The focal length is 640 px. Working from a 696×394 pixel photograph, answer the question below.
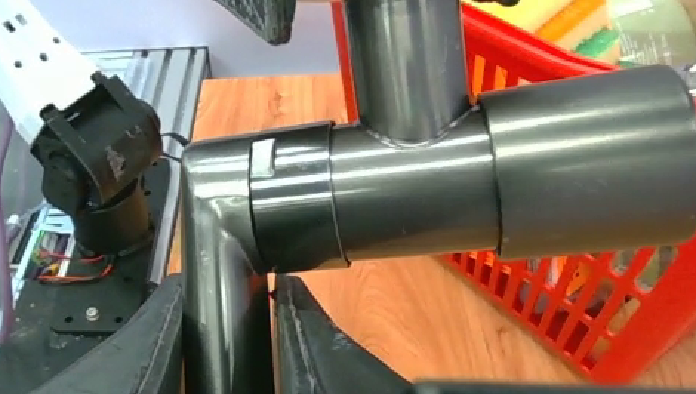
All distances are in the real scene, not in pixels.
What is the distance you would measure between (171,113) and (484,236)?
588 mm

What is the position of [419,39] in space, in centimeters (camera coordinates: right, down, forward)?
(1.2, -2.7, 11.5)

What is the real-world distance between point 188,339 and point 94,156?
1.087 ft

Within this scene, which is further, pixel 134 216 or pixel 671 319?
pixel 134 216

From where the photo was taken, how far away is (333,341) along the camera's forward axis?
10.2 centimetres

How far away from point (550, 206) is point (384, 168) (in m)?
0.028

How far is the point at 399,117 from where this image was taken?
0.117m

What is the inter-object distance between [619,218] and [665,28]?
37.7cm

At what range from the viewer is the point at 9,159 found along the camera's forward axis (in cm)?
60.3

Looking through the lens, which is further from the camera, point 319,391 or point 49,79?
point 49,79

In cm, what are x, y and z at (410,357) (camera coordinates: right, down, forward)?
(4.3, 11.4, 46.2)

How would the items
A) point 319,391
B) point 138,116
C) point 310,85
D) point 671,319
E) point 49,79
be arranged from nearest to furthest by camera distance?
point 319,391 → point 671,319 → point 49,79 → point 138,116 → point 310,85

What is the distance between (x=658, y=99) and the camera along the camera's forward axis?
11.7cm

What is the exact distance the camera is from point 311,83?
70.4cm

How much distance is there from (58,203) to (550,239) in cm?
40.8

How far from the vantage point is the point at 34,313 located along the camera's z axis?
1.535 ft

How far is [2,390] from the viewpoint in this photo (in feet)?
1.374

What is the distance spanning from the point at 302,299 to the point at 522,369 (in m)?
0.372

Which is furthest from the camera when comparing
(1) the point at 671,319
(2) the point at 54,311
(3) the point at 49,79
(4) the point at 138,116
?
(2) the point at 54,311

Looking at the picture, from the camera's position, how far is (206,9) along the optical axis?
2.366ft

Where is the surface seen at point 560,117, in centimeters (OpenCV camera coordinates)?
(3.5, -1.3, 11.6)

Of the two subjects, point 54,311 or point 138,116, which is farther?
point 54,311

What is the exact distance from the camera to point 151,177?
578 millimetres
